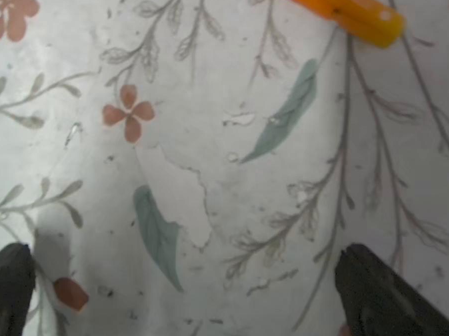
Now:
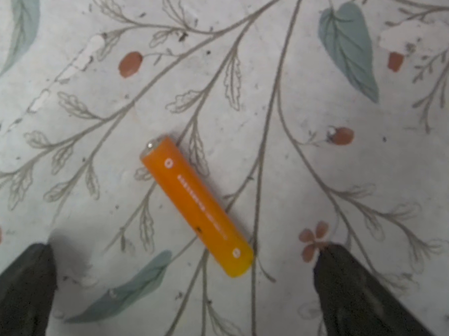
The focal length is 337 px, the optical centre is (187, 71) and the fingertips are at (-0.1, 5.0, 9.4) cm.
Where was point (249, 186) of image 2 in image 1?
out of view
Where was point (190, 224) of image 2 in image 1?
[324, 16]
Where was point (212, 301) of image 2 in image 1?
[375, 90]
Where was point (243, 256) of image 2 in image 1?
[393, 19]
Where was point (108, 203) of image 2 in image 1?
[235, 38]
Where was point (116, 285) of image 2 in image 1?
[274, 112]
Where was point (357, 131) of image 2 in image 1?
out of view
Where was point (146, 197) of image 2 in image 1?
[269, 17]
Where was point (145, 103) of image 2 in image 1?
out of view
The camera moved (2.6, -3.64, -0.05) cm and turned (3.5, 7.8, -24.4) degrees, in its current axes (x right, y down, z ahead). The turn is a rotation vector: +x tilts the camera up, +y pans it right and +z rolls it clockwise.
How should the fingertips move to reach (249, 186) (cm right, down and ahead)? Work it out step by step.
In image 1: out of view, so can't triangulate
Depth by eye ≈ 10.6 cm
Right of the camera ≈ 2.0 cm
Down from the camera ≈ 3.4 cm
From the fingertips = (right, down, depth) − fingertips = (2.0, 3.4, 10.6) − (-0.1, 5.0, 9.4) = (2.1, -1.6, 1.2) cm
Between the fingers? no
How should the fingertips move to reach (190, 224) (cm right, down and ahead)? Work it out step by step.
In image 1: (324, 16)
Lens distortion: small
With the camera's turn undone = (324, 16) rotated by (-3.5, -7.8, 24.4) degrees = (280, 87)
Disparity in y = 87 − 224 = -137 px
Pixels from centre = 87 − 71 = 16 px
Depth = (focal length × move down − pixels from centre × move ahead) ÷ disparity = (337 × (-3.64) − 16 × (-0.05)) ÷ (-137) = (-1226.68 − (-0.8)) ÷ (-137) = -1225.88 ÷ (-137) = 8.9 cm
Right of the camera ≈ 0.1 cm
Down from the camera ≈ 3.8 cm
From the fingertips = (right, down, depth) − fingertips = (0.1, 3.8, 8.9) − (-0.1, 5.0, 9.4) = (0.2, -1.2, -0.5) cm
Between the fingers? maybe
